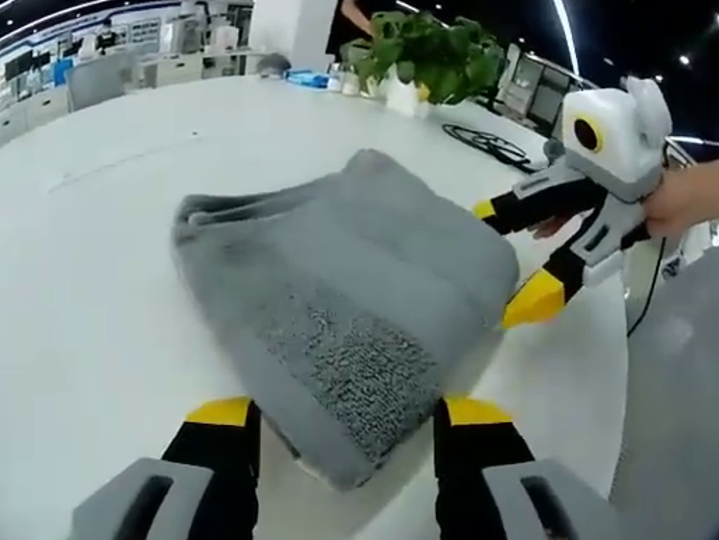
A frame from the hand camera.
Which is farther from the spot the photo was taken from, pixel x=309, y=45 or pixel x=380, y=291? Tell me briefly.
The farther one is pixel x=309, y=45.
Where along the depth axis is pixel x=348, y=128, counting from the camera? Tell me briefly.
Its depth is about 45.8 cm.
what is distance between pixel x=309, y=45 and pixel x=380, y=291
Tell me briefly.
Roughly 334.9 cm in a straight line.
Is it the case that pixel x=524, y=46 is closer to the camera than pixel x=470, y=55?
no
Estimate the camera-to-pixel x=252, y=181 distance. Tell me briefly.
About 27.0 cm.
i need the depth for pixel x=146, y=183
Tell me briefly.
Pixel x=146, y=183 sits about 23.9 cm away.
